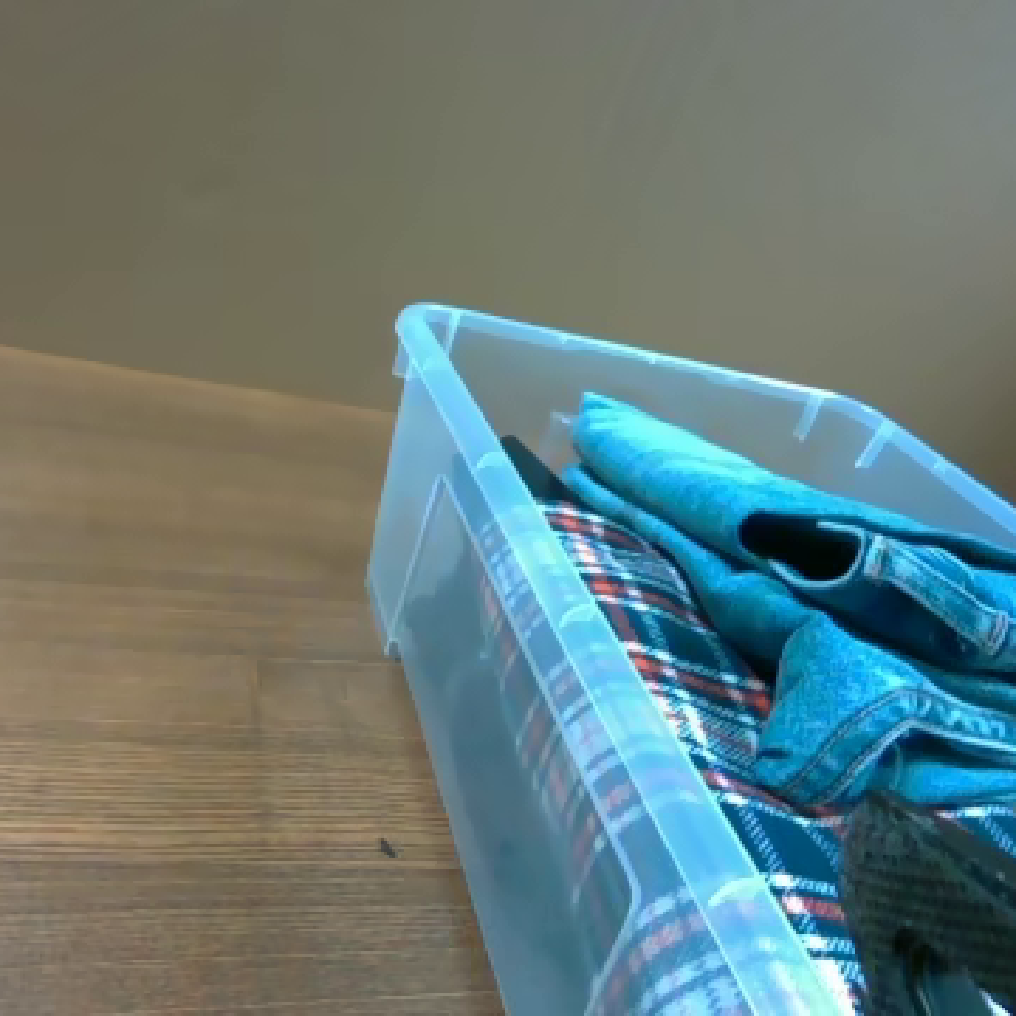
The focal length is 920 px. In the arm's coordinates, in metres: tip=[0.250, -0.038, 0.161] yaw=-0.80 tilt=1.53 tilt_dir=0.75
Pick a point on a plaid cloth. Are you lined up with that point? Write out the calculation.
Plaid cloth: at (658, 958)
Where the gripper would land, going straight down: below the picture
Offset right in the picture ~ 0.072 m
Offset up in the picture ~ 0.046 m
Picture right, in the arm's axes = (cos(yaw), sin(yaw)) = (cos(-0.80), sin(-0.80)) = (0.697, -0.717)
Picture up, in the arm's axes = (-sin(yaw), cos(yaw)) = (0.717, 0.697)
Move = offset right * picture right + offset up * picture up = 0.072 * (0.697, -0.717) + 0.046 * (0.717, 0.697) = (0.083, -0.020) m
Goal = tip + move = (0.250, -0.038) + (0.083, -0.020) = (0.333, -0.058) m
Length of the move = sqrt(0.083**2 + (-0.020)**2) = 0.085 m
Lined up (within 0.02 m)? 0.085 >= 0.02, so no
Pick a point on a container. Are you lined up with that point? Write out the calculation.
Container: at (608, 862)
Where the gripper would land, going straight down: below the picture
Offset right in the picture ~ 0.071 m
Offset up in the picture ~ 0.076 m
Picture right, in the arm's axes = (cos(yaw), sin(yaw)) = (cos(-0.80), sin(-0.80)) = (0.697, -0.717)
Picture up, in the arm's axes = (-sin(yaw), cos(yaw)) = (0.717, 0.697)
Move = offset right * picture right + offset up * picture up = 0.071 * (0.697, -0.717) + 0.076 * (0.717, 0.697) = (0.104, 0.002) m
Goal = tip + move = (0.250, -0.038) + (0.104, 0.002) = (0.354, -0.036) m
Length of the move = sqrt(0.104**2 + 0.002**2) = 0.104 m
Lined up (within 0.02 m)? 0.104 >= 0.02, so no
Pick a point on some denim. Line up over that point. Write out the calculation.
Denim: at (997, 678)
Where the gripper would land, going straight down: below the picture
Offset right in the picture ~ 0.201 m
Offset up in the picture ~ 0.149 m
Picture right, in the arm's axes = (cos(yaw), sin(yaw)) = (cos(-0.80), sin(-0.80)) = (0.697, -0.717)
Picture up, in the arm's axes = (-sin(yaw), cos(yaw)) = (0.717, 0.697)
Move = offset right * picture right + offset up * picture up = 0.201 * (0.697, -0.717) + 0.149 * (0.717, 0.697) = (0.247, -0.040) m
Goal = tip + move = (0.250, -0.038) + (0.247, -0.040) = (0.497, -0.078) m
Length of the move = sqrt(0.247**2 + (-0.040)**2) = 0.250 m
Already lined up (within 0.02 m)? 0.250 >= 0.02, so no
